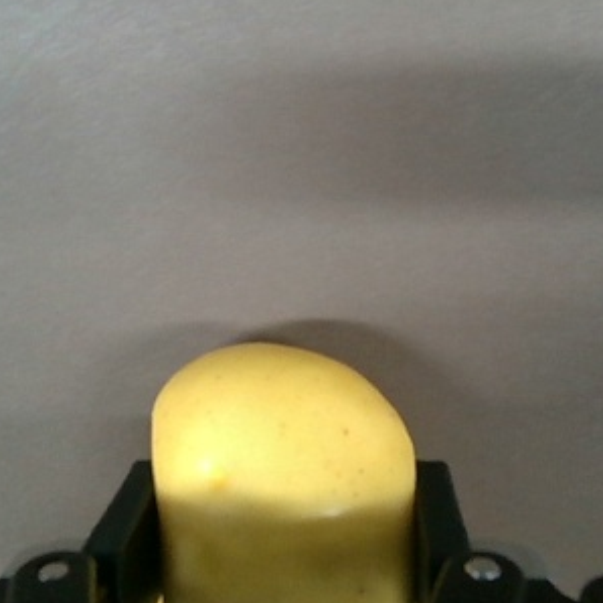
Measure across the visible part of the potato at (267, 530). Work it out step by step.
Actual span ~ 4.3 cm
Opposite edges: (162, 530), (411, 530)
Apparent span = 411 - 162 = 249 px
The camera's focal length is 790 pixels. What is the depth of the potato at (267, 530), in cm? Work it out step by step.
Depth = focal length * actual span / apparent span = 790 * 4.3 / 249 = 13.6 cm
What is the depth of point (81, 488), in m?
0.17
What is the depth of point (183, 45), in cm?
15.1
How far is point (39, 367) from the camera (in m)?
0.16
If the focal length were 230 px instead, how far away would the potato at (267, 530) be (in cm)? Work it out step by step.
Depth = focal length * actual span / apparent span = 230 * 4.3 / 249 = 4.0 cm
